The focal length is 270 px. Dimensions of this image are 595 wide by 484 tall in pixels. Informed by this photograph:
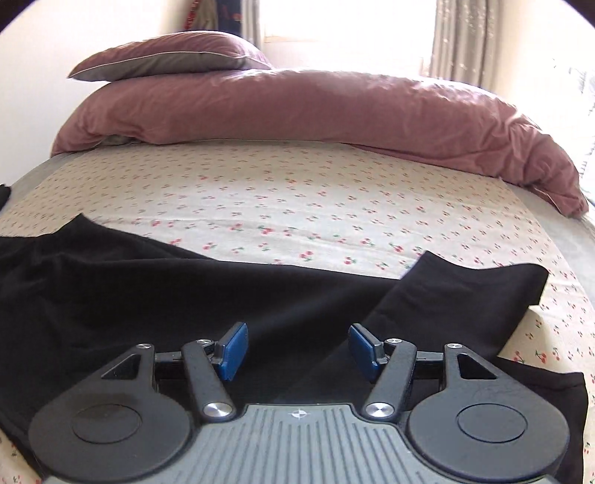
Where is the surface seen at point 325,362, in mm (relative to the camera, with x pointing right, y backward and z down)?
(18, -193, 73)

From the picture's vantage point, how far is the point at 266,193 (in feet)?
1.299

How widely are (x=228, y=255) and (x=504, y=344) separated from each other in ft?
0.957

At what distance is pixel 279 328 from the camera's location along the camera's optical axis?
21.4 cm

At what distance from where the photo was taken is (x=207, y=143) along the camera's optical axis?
595 millimetres

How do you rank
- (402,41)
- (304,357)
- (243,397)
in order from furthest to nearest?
(402,41) → (304,357) → (243,397)

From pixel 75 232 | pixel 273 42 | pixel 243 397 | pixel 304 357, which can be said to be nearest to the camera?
pixel 243 397

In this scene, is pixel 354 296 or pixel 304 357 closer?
pixel 304 357

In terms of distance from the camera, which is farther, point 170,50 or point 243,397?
point 170,50

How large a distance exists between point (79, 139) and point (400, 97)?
91.2 cm

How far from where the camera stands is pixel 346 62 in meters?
1.805

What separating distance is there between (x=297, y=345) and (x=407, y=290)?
0.367 ft

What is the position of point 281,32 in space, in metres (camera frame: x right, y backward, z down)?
(-0.167, -1.739, -1.935)

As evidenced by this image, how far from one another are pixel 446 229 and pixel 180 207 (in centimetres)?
38.1

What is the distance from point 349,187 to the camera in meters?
0.429

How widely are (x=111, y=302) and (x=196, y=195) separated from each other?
0.747 ft

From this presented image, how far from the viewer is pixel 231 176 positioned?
0.449 metres

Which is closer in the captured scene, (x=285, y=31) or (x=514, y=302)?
(x=514, y=302)

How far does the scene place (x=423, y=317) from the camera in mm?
221

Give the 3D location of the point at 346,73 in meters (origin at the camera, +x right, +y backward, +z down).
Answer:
(0.104, -0.520, -0.428)

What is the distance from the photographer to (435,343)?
192 millimetres

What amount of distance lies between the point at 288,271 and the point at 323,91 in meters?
0.456

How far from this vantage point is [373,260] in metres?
0.294
